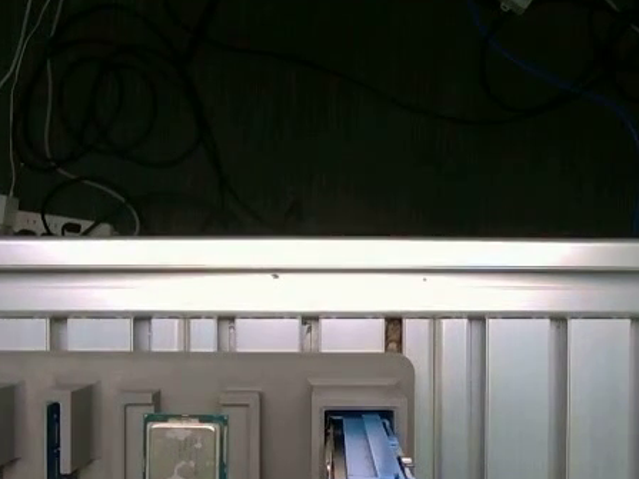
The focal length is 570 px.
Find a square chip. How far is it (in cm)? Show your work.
Location: (185, 443)
Opposite edges: (145, 455), (225, 457)
Size in pixels = √((225 - 145)² + (457 - 455)²) = 80 px
Physical size ≈ 3.5 cm
Distance from the camera = focal length · physical size / size in pixels = 570 · 3.5 / 80 = 24.9 cm
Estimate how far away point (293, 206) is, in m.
1.104
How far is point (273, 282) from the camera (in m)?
0.269
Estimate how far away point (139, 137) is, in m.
1.099
